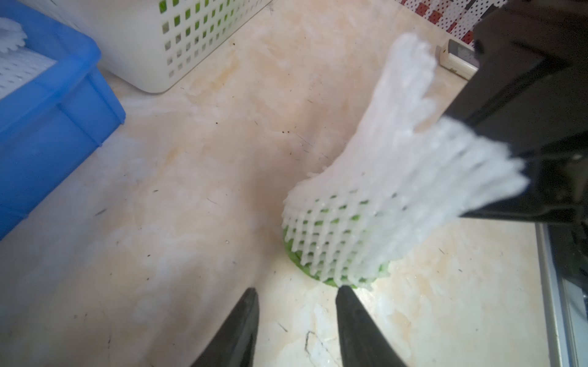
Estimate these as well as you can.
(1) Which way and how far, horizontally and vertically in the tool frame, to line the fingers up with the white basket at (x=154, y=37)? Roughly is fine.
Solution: 94 mm left, 106 mm up.
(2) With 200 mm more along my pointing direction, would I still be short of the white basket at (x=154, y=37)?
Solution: No.
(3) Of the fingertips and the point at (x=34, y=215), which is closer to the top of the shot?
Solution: The point at (x=34, y=215).
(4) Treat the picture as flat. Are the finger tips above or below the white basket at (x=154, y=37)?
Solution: Below.
